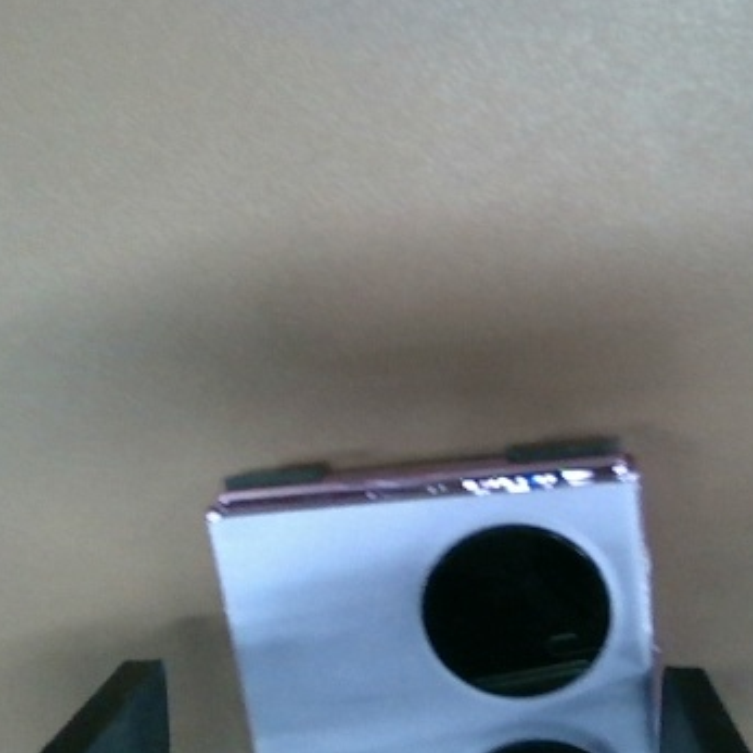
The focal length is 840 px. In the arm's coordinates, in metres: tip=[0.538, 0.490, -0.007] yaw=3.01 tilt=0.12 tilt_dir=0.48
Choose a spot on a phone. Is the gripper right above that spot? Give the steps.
Phone: pixel (443, 623)
Where the gripper would land: (421, 682)
Offset right in the image ≈ 0.006 m
Offset up in the image ≈ 0.020 m
Image right, in the arm's axes = (cos(yaw), sin(yaw)) = (cos(3.01), sin(3.01)) = (-0.991, 0.131)
Image up, in the arm's axes = (-sin(yaw), cos(yaw)) = (-0.131, -0.991)
Move = offset right × image right + offset up × image up = 0.006 × (-0.991, 0.131) + 0.020 × (-0.131, -0.991) = (-0.009, -0.019) m
New position = tip + move = (0.538, 0.490) + (-0.009, -0.019) = (0.529, 0.471) m
Distance to move = √((-0.009)² + (-0.019)²) = 0.021 m
Lined up (within 0.02 m)? 0.021 ≥ 0.02, so no
